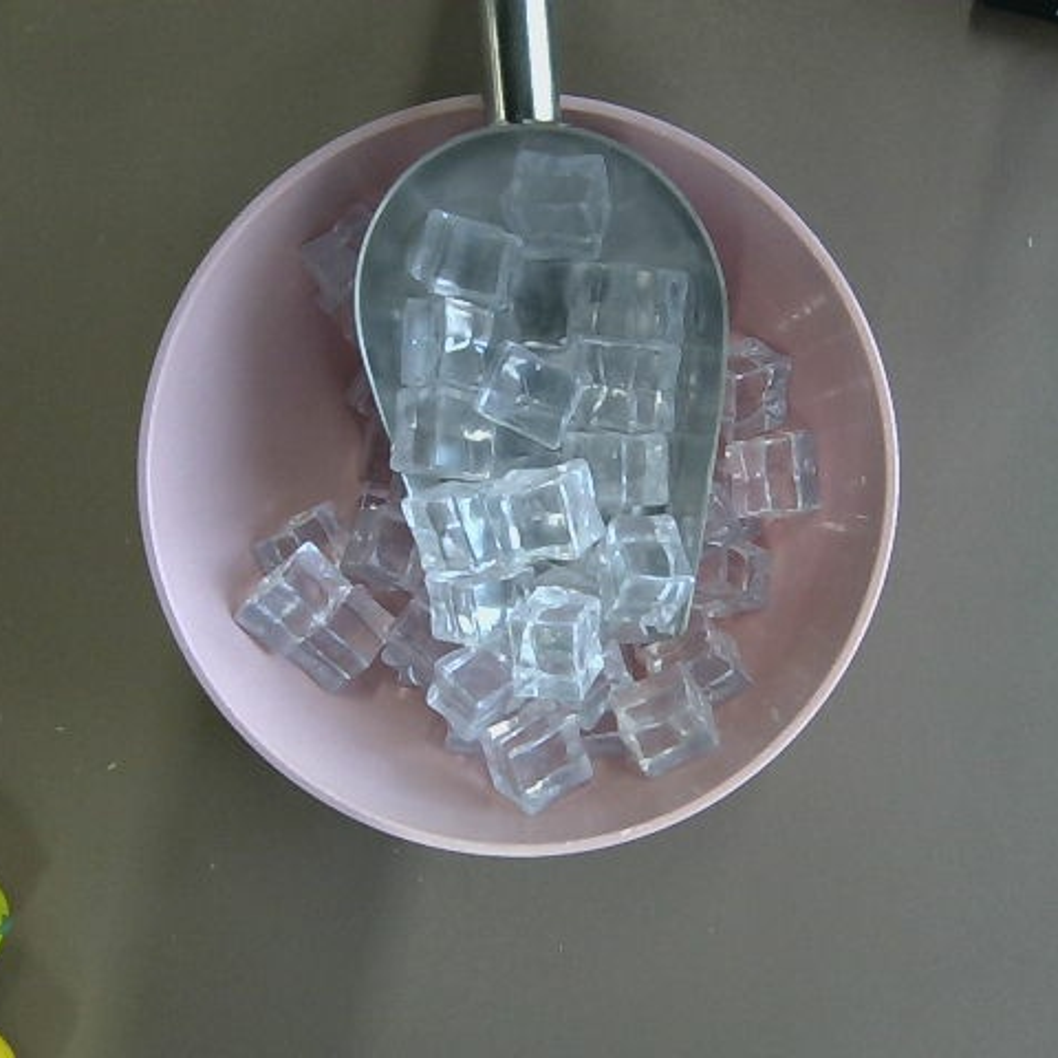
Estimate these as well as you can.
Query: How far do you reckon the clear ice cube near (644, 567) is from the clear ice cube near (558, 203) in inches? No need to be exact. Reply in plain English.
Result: Straight-line distance, the clear ice cube near (644, 567) to the clear ice cube near (558, 203): 4 inches.
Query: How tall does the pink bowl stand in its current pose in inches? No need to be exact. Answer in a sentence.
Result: As it sits, the pink bowl is 4 inches tall.
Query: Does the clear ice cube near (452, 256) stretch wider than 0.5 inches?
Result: yep
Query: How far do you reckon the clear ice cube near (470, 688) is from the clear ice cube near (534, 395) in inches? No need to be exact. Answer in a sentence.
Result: The distance of the clear ice cube near (470, 688) from the clear ice cube near (534, 395) is about 3 inches.
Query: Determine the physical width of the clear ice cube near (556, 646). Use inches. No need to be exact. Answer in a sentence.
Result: The span of the clear ice cube near (556, 646) from edge to edge is 1 inch.
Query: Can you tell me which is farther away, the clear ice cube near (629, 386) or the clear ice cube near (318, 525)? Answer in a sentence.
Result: Out of the clear ice cube near (629, 386) and the clear ice cube near (318, 525), the one further from the camera is the clear ice cube near (318, 525).
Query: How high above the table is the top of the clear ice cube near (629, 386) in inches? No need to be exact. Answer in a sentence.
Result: The top of the clear ice cube near (629, 386) is 3 inches above the table.
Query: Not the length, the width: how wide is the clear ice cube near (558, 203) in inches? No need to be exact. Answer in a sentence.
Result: A grasp on the clear ice cube near (558, 203) requires a jaw opening of about 1 inch.
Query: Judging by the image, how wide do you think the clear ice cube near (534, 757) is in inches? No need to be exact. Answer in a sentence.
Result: The clear ice cube near (534, 757) is roughly 1 inch across.
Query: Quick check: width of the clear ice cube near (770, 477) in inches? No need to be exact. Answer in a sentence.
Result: Width-wise, the clear ice cube near (770, 477) comes in at 1 inch.
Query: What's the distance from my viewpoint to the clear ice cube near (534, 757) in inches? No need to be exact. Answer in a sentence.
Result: Seen from the camera, the clear ice cube near (534, 757) lies at a depth of 12 inches.
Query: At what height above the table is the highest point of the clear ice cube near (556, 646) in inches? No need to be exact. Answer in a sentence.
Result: Measured up from the table, the highest point of the clear ice cube near (556, 646) is at 4 inches.
